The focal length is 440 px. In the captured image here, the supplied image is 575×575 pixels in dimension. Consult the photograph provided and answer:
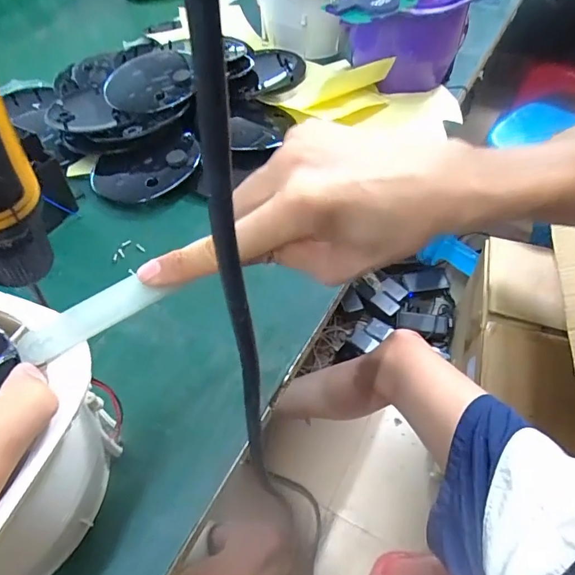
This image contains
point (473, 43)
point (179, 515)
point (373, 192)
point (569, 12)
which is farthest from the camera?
point (569, 12)

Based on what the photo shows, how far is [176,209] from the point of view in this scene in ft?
1.295

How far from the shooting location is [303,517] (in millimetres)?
915

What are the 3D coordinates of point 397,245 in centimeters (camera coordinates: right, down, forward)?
(5.3, -2.0, 20.7)

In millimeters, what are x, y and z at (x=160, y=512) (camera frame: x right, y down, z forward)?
(-71, 125, 255)

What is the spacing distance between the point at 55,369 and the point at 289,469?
0.860 meters

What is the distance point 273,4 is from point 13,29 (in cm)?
65.0

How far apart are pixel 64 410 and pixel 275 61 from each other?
0.443m

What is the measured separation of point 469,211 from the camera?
8.47 inches

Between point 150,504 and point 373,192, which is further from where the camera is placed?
point 150,504

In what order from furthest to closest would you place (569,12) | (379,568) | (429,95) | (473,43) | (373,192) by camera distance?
(569,12) → (379,568) → (473,43) → (429,95) → (373,192)

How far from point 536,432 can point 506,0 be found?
2.108 ft

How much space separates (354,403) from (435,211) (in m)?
0.574

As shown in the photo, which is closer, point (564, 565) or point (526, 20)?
point (564, 565)

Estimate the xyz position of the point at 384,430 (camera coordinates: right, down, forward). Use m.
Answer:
(0.222, 0.324, 1.014)

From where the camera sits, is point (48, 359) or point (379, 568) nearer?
point (48, 359)

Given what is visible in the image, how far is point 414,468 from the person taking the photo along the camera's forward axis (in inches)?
38.82

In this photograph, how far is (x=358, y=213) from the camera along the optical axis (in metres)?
0.188

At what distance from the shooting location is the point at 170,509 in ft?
0.837

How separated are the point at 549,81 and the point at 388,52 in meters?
0.947

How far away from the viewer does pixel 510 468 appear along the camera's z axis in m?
0.485

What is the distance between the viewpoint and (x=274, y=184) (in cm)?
20.0

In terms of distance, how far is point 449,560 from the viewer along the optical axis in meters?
0.494
